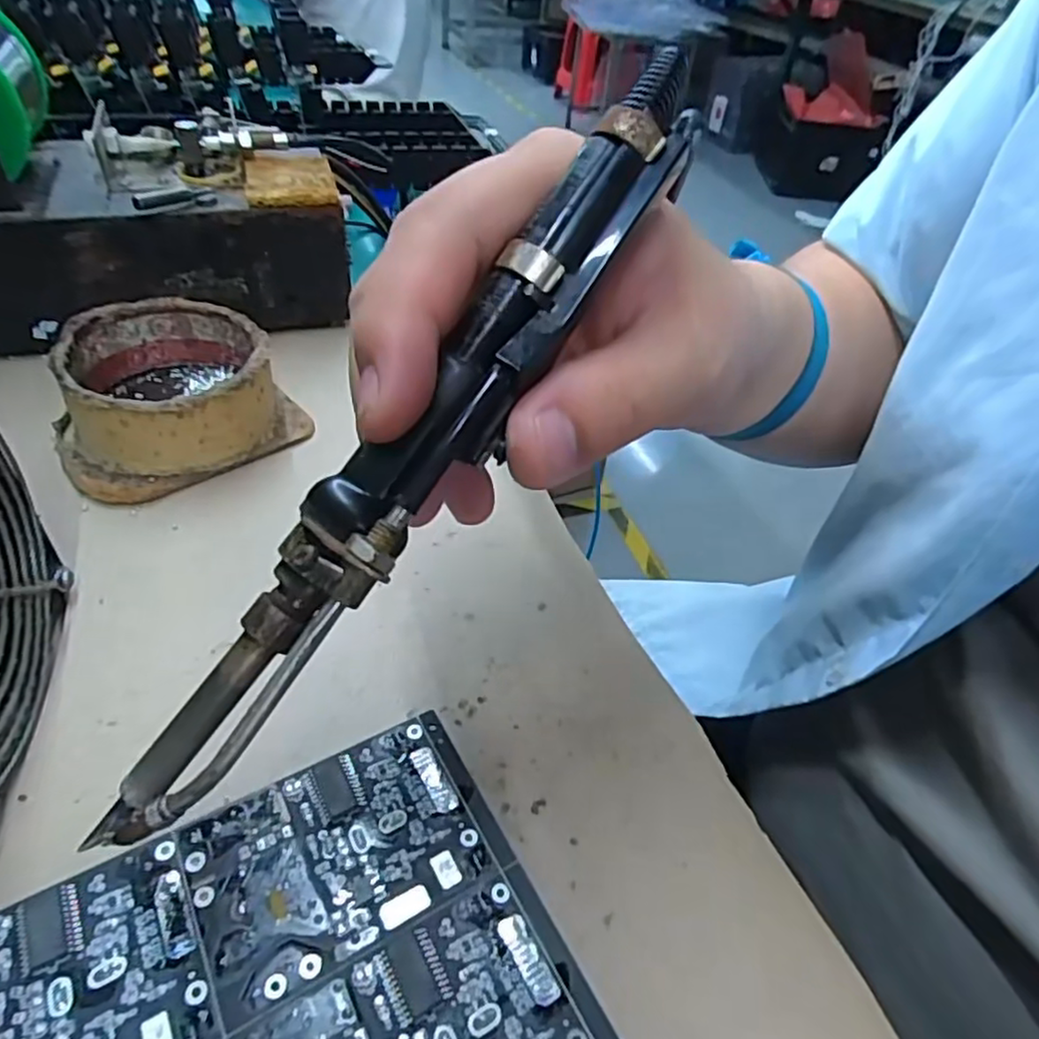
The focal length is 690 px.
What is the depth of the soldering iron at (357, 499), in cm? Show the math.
Edges: (684, 76), (82, 852)
Actual span parallel to the image plane ≈ 20.4 cm
Apparent span = √((684 - 82)² + (852 - 76)²) = 982 px
Depth = focal length · actual span / apparent span = 690 · 20.4 / 982 = 14.3 cm
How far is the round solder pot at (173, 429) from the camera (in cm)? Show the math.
Edges: (53, 424), (314, 424)
Actual span parallel to the image plane ≈ 11.5 cm
Apparent span = 314 - 53 = 261 px
Depth = focal length · actual span / apparent span = 690 · 11.5 / 261 = 30.4 cm
